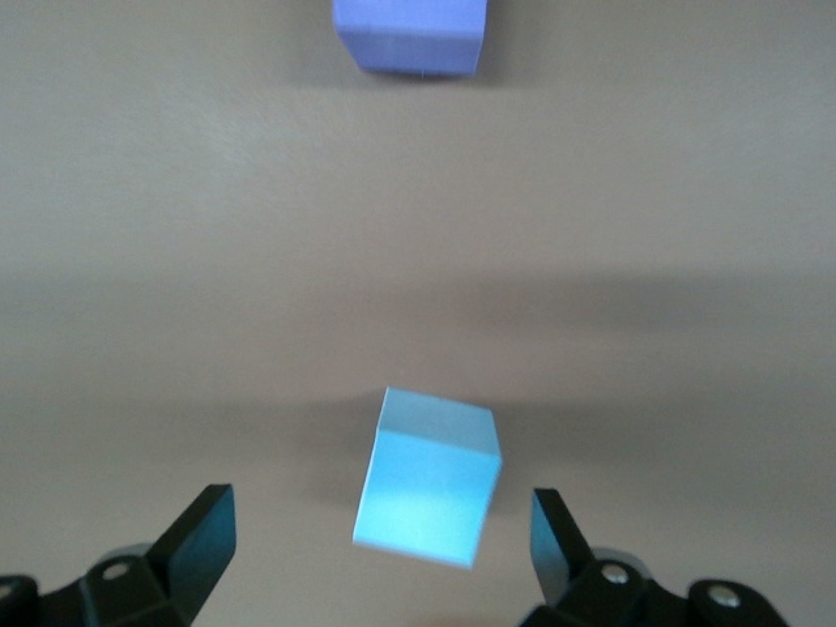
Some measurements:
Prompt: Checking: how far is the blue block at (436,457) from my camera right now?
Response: Its depth is about 23.3 cm.

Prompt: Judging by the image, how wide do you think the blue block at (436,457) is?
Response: About 5.8 cm.

